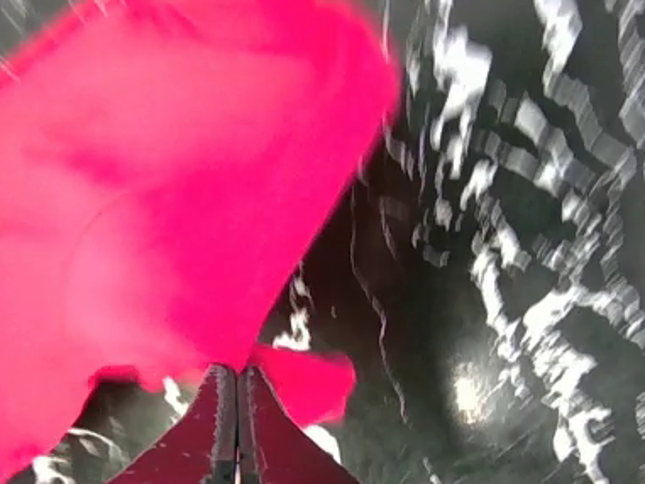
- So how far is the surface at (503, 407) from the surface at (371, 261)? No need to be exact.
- Straight line: 10 cm.
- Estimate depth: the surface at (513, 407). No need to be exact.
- Around 36 cm.
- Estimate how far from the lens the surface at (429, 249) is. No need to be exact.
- 37 cm.
